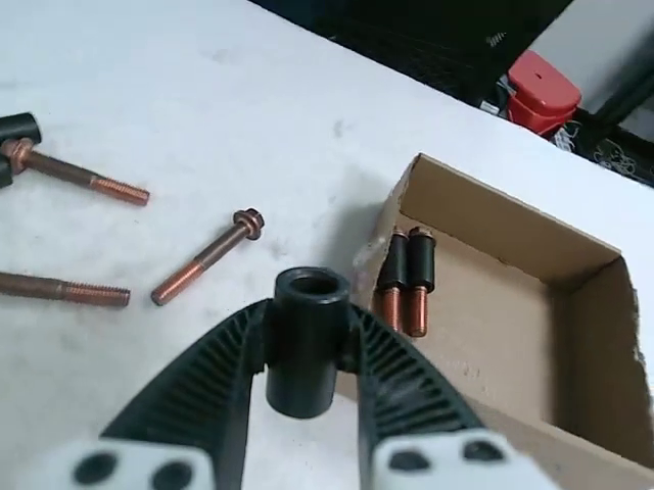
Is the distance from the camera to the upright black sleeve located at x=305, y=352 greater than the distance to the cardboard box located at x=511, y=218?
Nope.
